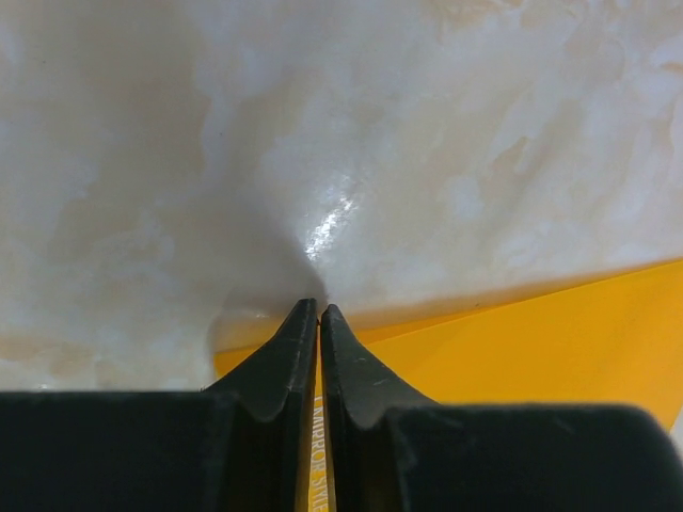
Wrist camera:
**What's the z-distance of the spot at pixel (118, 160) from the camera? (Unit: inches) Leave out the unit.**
4.4

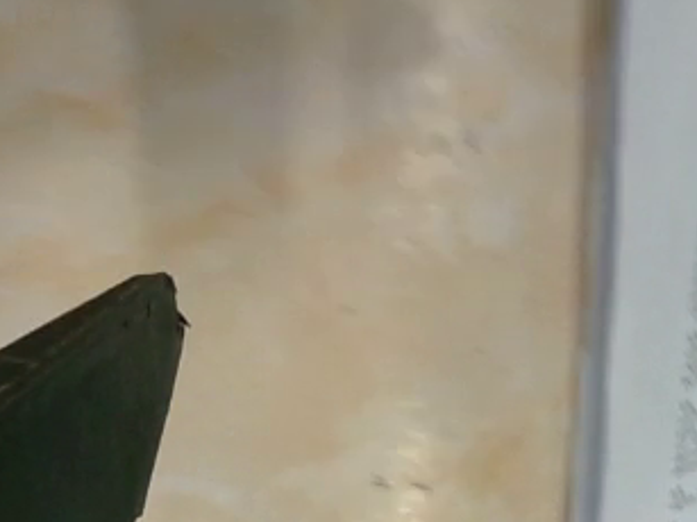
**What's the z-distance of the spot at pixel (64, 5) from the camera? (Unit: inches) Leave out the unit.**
6.8

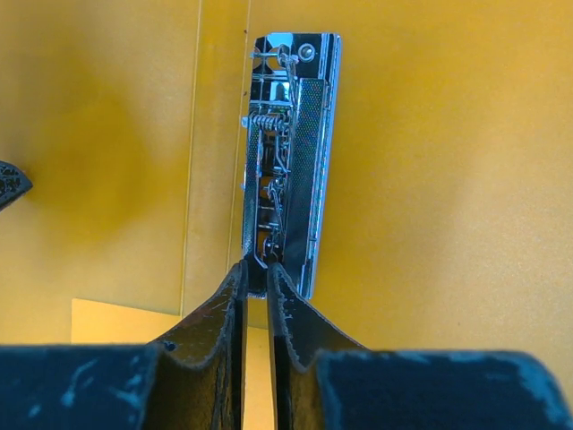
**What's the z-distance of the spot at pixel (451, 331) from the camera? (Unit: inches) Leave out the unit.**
5.9

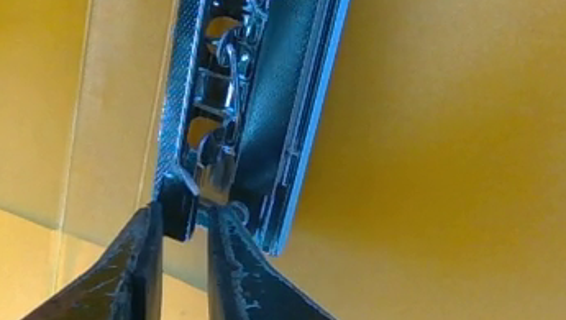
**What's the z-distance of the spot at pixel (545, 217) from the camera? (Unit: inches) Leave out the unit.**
5.5

